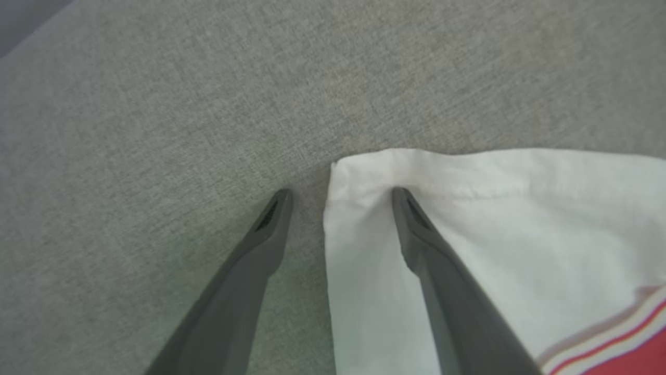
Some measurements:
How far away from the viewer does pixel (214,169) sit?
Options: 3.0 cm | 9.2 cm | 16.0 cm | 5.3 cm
9.2 cm
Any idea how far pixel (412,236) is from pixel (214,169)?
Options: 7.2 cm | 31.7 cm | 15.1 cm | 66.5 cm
7.2 cm
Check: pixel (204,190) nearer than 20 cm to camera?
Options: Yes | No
Yes
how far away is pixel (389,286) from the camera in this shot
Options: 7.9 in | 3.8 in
3.8 in
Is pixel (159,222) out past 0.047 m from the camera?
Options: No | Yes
Yes
